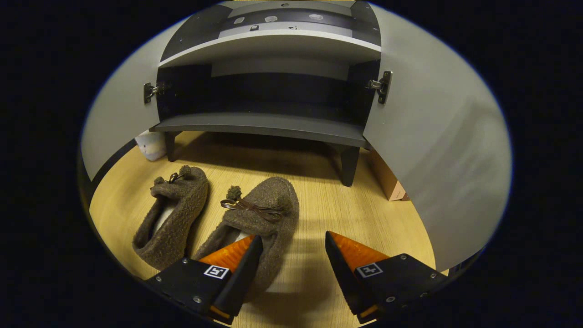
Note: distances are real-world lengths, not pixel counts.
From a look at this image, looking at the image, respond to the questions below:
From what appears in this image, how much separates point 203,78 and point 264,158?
0.419 meters

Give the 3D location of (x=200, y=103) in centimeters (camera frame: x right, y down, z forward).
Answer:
(-32.7, -25.9, 38.9)

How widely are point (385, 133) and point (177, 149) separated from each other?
53.9cm

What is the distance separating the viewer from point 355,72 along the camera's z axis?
304mm

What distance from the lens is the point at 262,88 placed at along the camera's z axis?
419 millimetres

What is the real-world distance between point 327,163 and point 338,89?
0.298 meters

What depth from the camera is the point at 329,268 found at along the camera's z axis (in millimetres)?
152

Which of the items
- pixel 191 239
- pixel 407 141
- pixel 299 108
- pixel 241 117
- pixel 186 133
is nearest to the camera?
pixel 407 141

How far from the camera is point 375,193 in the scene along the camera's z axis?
28.1cm

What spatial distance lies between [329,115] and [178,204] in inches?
14.20

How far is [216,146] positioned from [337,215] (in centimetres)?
37.9

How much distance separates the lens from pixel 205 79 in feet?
1.189

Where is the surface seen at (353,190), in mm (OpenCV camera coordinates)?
(129, 55, 286)

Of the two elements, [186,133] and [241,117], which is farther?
[186,133]

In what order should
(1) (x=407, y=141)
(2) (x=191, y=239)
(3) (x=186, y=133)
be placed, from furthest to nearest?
(3) (x=186, y=133) → (2) (x=191, y=239) → (1) (x=407, y=141)

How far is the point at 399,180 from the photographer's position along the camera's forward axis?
13.0 centimetres

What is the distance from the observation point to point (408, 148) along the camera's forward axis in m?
0.116

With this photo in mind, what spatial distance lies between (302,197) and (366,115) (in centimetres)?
23.5

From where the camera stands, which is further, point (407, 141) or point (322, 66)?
point (322, 66)

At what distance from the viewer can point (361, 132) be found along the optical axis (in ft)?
0.791

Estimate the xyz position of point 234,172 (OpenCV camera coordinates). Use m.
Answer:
(-0.127, 0.012, 0.303)

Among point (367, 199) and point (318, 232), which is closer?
point (318, 232)

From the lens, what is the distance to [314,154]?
15.38 inches
